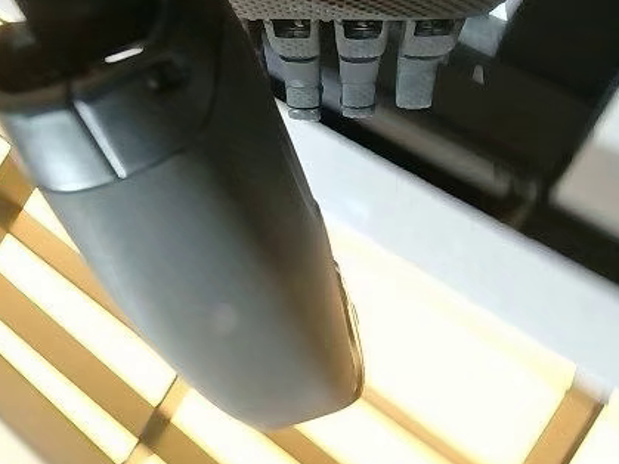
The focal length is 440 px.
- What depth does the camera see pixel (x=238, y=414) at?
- It's 9.7 centimetres away.
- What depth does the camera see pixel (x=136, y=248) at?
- It's 6.6 centimetres away.
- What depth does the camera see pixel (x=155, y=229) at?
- It's 6.3 centimetres away.
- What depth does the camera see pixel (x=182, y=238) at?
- It's 6.5 centimetres away.
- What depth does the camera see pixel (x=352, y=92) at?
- It's 16.8 centimetres away.
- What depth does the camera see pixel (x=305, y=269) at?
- It's 8.2 centimetres away.
